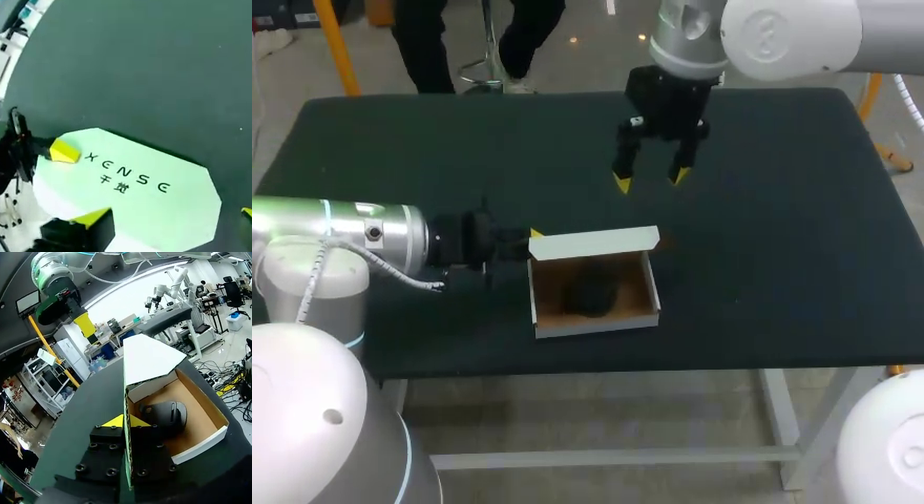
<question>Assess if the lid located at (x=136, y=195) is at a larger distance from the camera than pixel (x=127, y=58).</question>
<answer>No</answer>
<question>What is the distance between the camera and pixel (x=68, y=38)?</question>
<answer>45.4 cm</answer>
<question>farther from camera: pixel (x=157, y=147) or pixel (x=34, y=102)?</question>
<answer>Pixel (x=34, y=102)</answer>
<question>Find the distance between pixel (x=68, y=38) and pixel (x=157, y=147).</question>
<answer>38.6 cm</answer>
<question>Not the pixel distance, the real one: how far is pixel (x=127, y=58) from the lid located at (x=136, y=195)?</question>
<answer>26.7 cm</answer>
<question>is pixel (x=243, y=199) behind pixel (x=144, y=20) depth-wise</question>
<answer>No</answer>
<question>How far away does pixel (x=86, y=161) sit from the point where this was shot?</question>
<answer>25.1 cm</answer>
